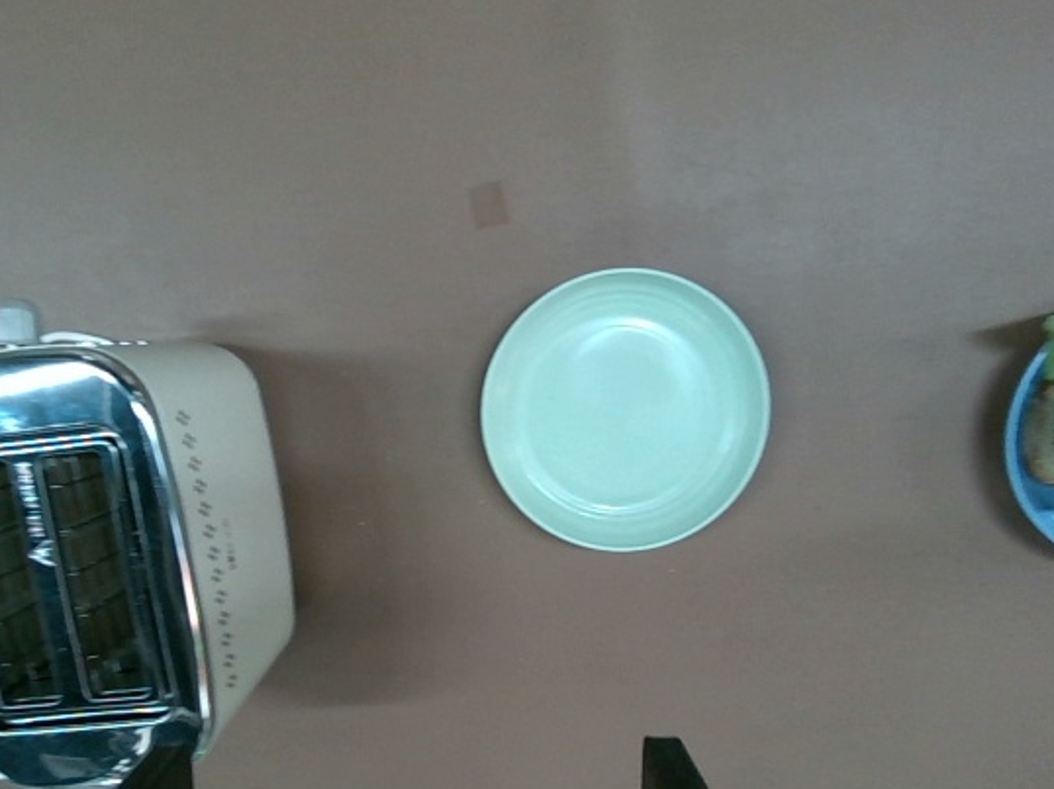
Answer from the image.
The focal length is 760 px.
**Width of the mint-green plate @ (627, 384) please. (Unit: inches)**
7.9 inches

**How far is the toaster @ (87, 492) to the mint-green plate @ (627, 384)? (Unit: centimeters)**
About 35.5 centimeters apart.

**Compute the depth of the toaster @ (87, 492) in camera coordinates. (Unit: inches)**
About 16.2 inches from the camera.

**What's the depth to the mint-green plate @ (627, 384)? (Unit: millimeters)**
It's 544 millimeters away.

